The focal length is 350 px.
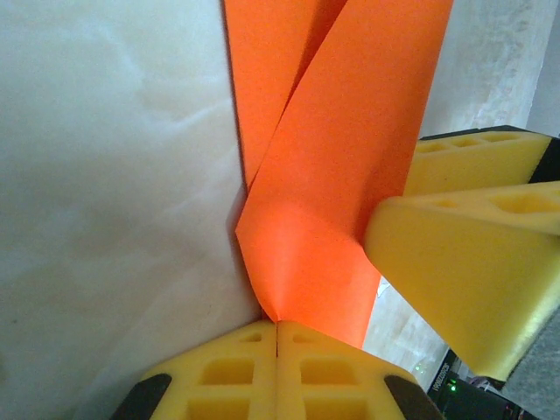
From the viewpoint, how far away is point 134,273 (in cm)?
5.9

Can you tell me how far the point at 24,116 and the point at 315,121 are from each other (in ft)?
0.174

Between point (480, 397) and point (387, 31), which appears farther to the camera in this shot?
point (480, 397)

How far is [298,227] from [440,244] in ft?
0.102

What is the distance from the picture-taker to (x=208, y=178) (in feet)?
0.220

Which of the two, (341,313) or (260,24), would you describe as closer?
(260,24)

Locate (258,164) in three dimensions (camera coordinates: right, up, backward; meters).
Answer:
(-0.003, 0.010, -0.074)

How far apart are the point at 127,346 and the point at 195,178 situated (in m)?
0.033

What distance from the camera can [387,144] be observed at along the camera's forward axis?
8.3cm

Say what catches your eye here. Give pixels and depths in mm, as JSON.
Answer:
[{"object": "paper plane", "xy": [325, 176], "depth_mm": 81}]

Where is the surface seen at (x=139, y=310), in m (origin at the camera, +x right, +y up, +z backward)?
(-0.024, -0.018, -0.062)

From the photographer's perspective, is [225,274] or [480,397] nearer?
[225,274]

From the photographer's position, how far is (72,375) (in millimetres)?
55

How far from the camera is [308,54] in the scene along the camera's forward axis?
72 mm

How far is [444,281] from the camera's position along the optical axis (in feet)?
0.232

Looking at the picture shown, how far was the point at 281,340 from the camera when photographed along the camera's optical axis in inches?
3.05

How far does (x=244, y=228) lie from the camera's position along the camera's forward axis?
0.075 metres

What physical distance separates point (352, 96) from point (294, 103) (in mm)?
14
